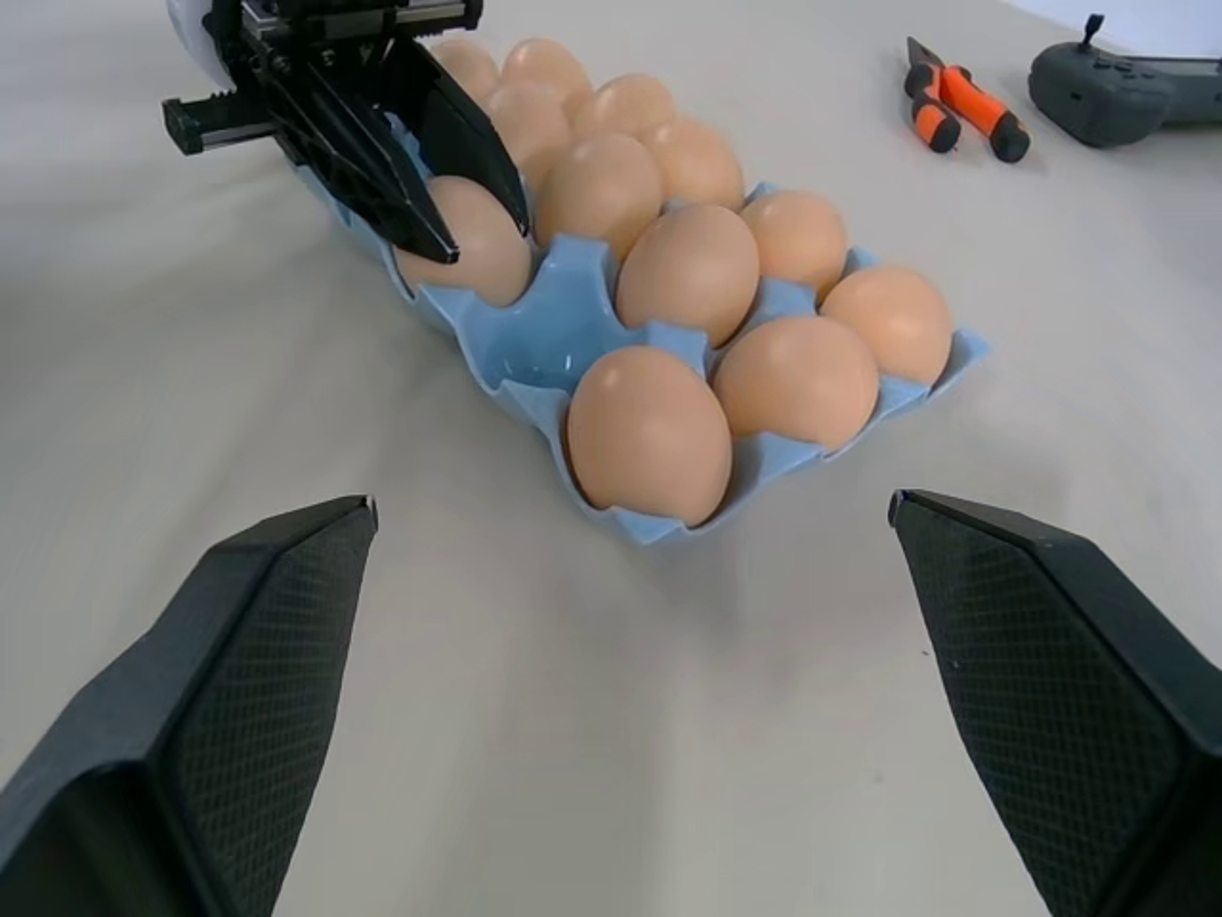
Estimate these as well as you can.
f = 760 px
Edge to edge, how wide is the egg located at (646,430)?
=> 4.1 centimeters.
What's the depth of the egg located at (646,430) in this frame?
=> 18.2 centimeters.
